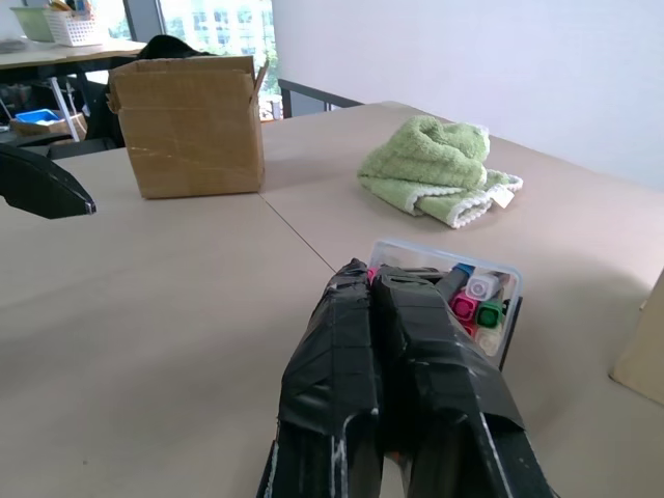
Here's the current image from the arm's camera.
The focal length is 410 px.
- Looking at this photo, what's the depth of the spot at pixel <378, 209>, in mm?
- ~435 millimetres
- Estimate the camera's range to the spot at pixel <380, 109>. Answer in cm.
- ~76.3 centimetres
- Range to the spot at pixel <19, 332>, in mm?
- ~294 millimetres
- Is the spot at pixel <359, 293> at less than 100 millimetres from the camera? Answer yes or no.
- yes
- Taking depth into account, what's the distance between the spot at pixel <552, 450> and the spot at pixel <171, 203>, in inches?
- ~16.6 inches
